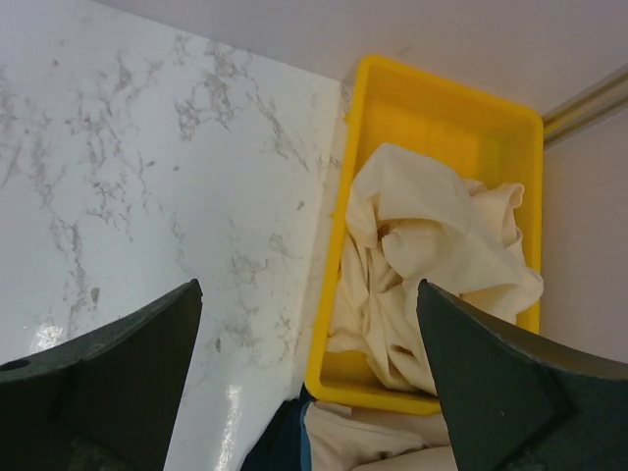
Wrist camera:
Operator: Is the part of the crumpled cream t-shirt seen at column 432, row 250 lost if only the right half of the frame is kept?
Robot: No
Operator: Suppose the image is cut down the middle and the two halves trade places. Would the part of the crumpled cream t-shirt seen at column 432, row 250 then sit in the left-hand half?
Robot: Yes
